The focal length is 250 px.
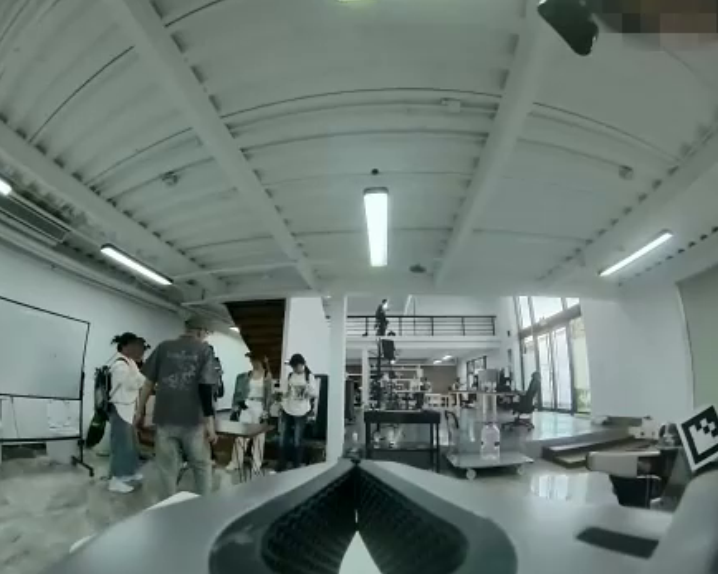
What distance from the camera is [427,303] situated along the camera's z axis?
224.52 inches

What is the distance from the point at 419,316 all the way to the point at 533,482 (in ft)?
12.99

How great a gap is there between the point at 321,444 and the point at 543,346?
5685 millimetres

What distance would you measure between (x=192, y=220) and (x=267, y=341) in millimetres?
2939

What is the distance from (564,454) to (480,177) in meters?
3.83

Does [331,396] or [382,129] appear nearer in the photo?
[382,129]

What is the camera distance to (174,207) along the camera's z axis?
7.588ft

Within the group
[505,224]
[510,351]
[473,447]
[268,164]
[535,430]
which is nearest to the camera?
[268,164]

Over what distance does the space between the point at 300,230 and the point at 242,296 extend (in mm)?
1961

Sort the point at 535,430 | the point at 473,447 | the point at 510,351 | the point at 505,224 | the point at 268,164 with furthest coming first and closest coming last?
1. the point at 510,351
2. the point at 535,430
3. the point at 473,447
4. the point at 505,224
5. the point at 268,164

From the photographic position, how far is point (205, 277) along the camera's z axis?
371.0cm

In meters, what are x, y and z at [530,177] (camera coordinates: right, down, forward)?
(1.473, -1.007, 1.935)

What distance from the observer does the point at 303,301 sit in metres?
4.71

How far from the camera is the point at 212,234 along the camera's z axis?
2.84 metres

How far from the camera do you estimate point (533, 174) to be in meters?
1.90

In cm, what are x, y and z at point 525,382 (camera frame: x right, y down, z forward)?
(390.9, 208.3, 490.9)

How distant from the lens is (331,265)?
3.73m

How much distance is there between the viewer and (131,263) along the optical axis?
2535 mm

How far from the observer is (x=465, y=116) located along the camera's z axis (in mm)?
1539

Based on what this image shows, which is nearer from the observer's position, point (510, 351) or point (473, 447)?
point (473, 447)

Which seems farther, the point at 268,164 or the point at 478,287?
the point at 478,287

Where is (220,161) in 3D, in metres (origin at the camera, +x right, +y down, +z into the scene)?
(-0.986, -0.954, 1.655)

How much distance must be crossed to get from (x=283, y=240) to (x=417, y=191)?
1500 millimetres
